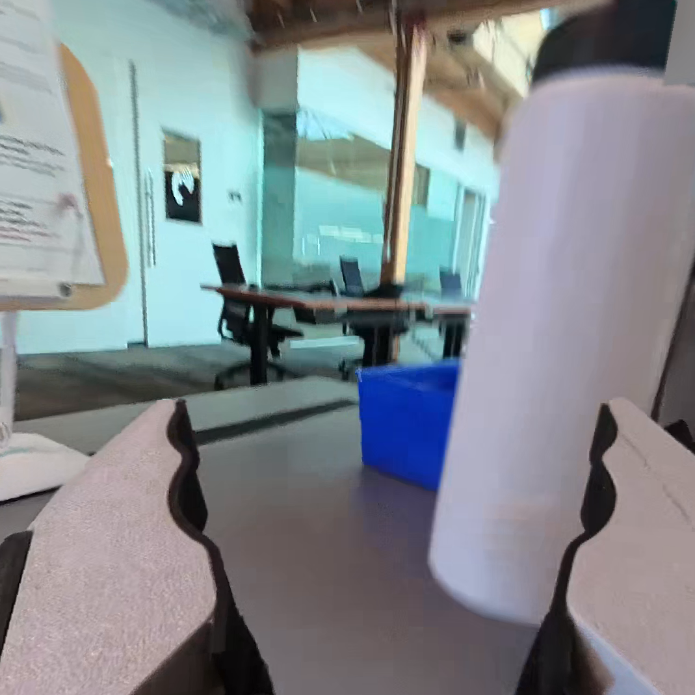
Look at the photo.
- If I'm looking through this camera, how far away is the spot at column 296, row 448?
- It's 23.8 in away.
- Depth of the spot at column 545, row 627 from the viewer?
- 2.7 in, roughly.
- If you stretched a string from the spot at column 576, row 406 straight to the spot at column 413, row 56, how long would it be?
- About 211.5 in.
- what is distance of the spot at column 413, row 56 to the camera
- Depth: 194.2 in.
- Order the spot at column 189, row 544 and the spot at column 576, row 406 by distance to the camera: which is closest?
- The spot at column 189, row 544 is the nearer one.
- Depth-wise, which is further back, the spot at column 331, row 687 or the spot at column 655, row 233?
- The spot at column 331, row 687 lies farther out.
